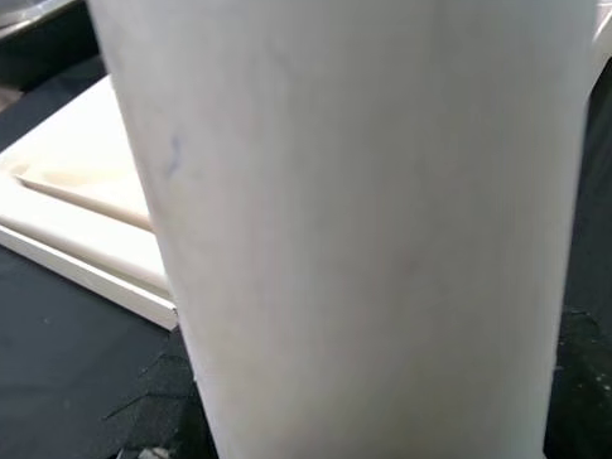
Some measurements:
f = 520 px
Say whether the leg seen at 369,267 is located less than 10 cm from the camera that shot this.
Yes.
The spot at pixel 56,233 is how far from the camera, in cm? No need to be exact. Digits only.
34
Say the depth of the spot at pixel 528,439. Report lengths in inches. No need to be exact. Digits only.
2
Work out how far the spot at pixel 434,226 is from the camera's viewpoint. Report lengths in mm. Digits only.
56
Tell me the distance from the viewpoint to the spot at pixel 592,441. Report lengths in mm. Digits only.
59
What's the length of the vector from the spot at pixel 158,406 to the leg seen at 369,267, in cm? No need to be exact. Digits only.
3
